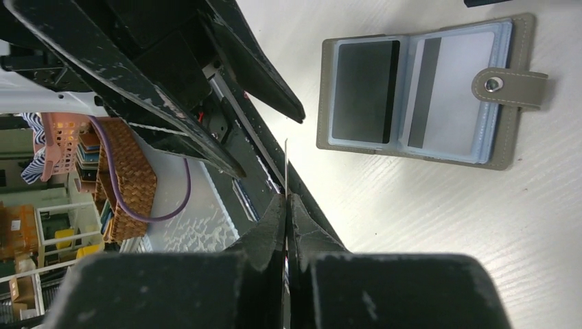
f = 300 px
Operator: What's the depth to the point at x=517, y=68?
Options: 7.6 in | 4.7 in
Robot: 7.6 in
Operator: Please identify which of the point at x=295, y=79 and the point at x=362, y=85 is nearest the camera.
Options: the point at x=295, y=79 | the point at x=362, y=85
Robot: the point at x=362, y=85
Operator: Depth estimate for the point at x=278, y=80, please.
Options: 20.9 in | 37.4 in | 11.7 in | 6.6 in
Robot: 6.6 in
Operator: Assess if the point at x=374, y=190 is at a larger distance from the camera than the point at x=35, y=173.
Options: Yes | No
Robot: No
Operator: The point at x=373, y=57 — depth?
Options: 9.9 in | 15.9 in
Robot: 9.9 in
